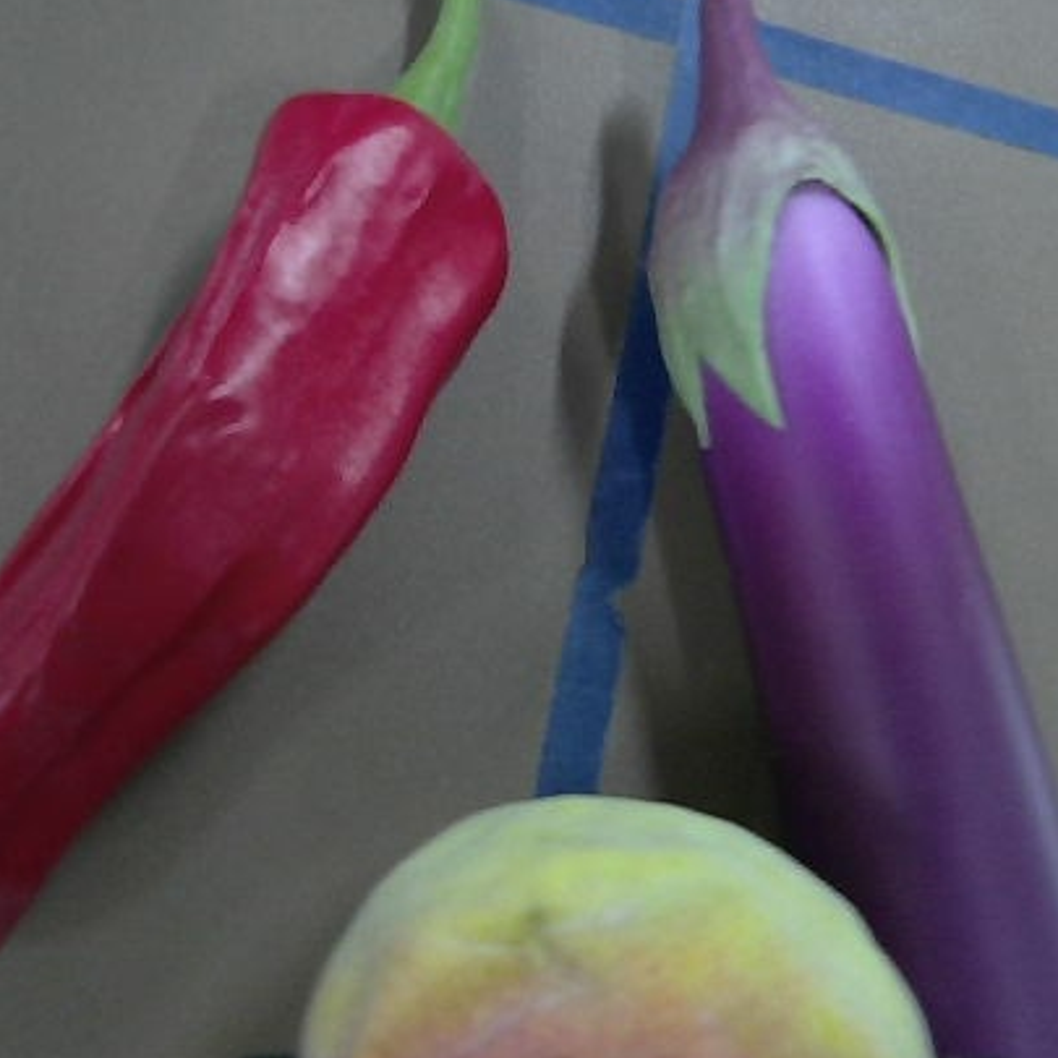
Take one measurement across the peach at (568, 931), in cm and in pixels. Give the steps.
Physical size: about 6.1 cm
Endpoints: (348, 931), (865, 931)
Size in pixels = 865 - 348 = 517 px
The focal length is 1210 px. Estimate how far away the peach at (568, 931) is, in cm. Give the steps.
Distance = focal length * physical size / size in pixels = 1210 * 6.1 / 517 = 14.3 cm
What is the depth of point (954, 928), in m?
0.157
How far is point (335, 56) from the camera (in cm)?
20.1
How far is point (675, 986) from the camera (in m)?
0.128
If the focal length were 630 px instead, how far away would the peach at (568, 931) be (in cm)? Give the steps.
Distance = focal length * physical size / size in pixels = 630 * 6.1 / 517 = 7.4 cm
